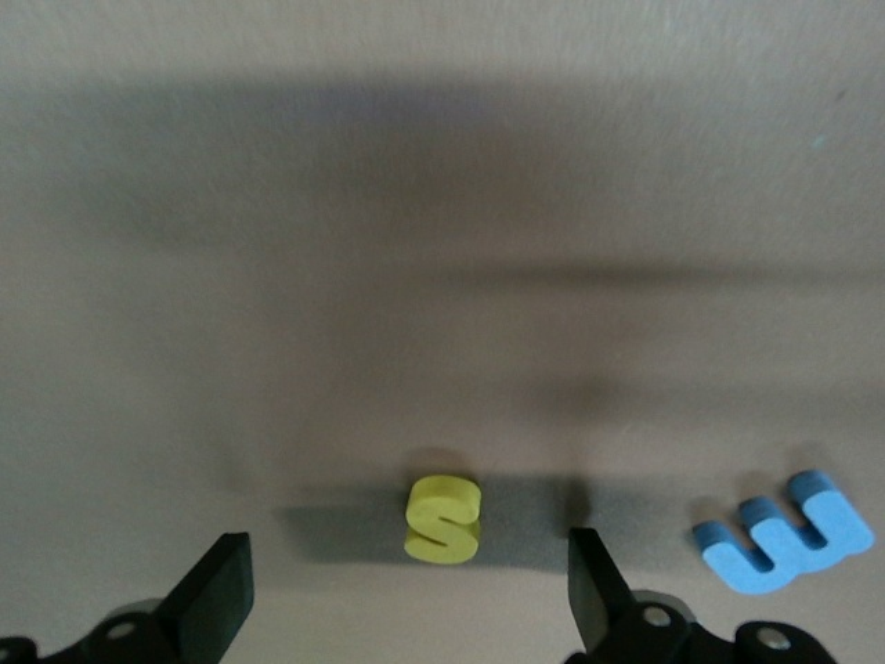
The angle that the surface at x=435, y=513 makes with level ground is 4 deg.
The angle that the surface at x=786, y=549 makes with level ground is 3 deg.
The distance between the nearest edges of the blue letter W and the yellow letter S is 55 mm.
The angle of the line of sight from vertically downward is 27 deg.
